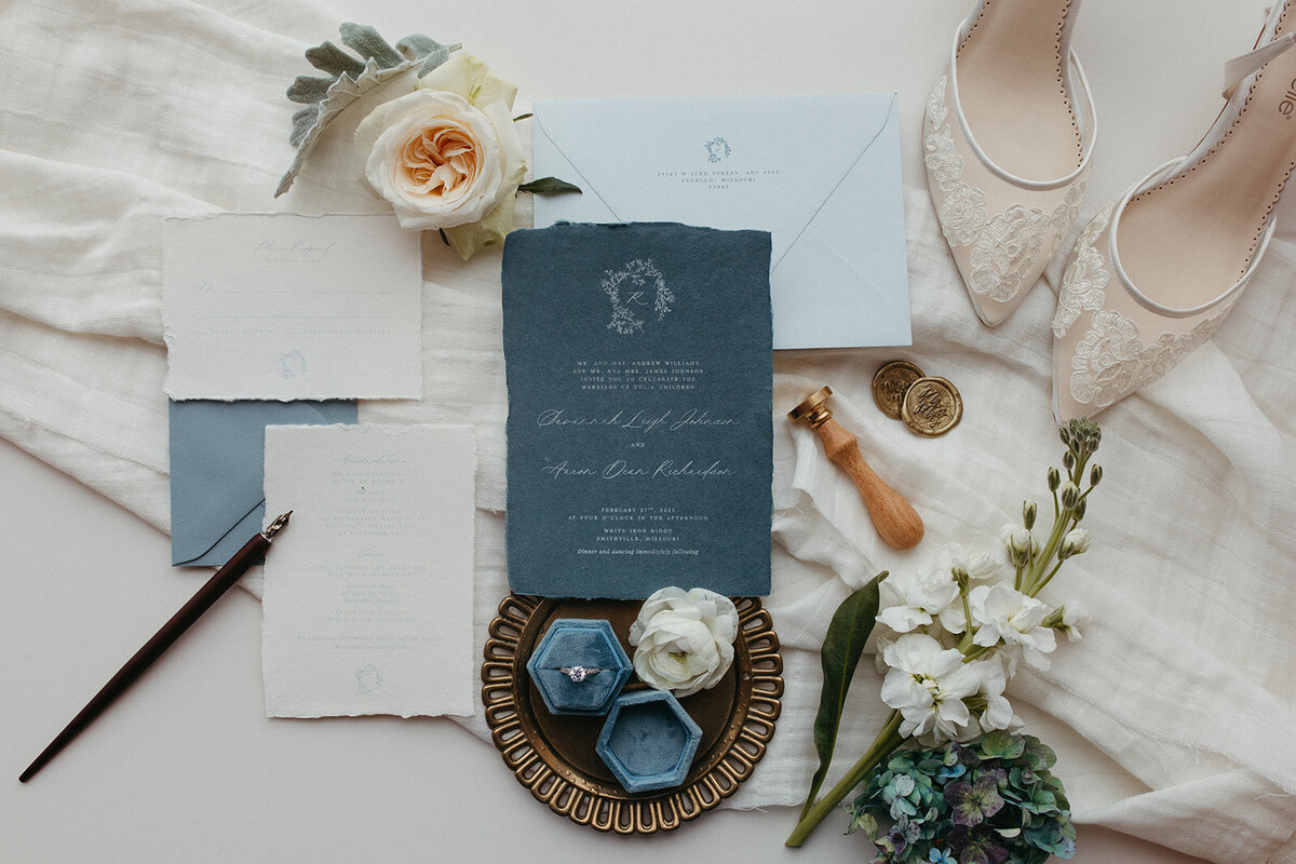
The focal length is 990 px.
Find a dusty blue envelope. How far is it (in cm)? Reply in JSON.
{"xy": [754, 187], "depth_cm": 48.1}
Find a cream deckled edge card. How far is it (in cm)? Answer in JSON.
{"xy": [370, 572], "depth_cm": 47.4}
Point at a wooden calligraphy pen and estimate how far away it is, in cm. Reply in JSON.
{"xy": [161, 640], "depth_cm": 47.2}
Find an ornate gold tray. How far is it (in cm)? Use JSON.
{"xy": [572, 739], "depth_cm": 46.7}
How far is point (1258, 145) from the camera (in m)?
0.47
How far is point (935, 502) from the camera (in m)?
0.47
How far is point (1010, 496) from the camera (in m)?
0.47
